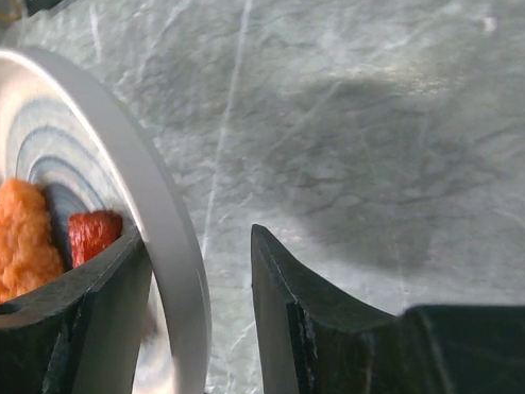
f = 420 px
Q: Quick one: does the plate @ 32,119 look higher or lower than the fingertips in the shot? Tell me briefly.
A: The plate @ 32,119 is higher in the shot.
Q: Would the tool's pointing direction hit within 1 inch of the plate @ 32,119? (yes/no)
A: no
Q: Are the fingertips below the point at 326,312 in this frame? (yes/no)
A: No.
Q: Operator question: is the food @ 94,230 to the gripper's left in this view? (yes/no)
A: yes
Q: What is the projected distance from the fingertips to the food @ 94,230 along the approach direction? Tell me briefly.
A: Depth-wise, along the approach, the food @ 94,230 lies in front of the fingers by 0.3 inches.
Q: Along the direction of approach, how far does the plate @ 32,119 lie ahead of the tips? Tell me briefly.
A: Along the tool axis, the plate @ 32,119 sits beyond the tool tip by 2.7 inches.
